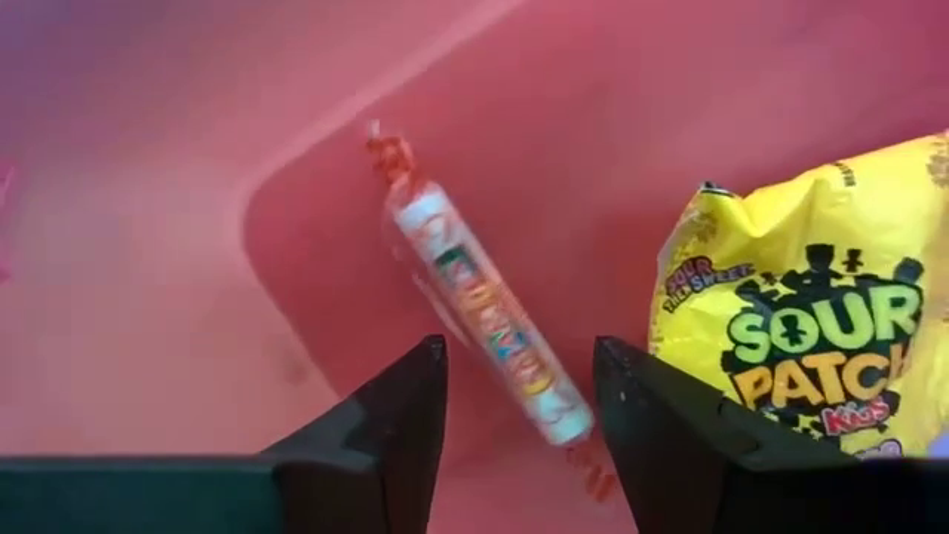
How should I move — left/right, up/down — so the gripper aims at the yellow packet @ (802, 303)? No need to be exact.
Right by 5 centimetres / up by 2 centimetres
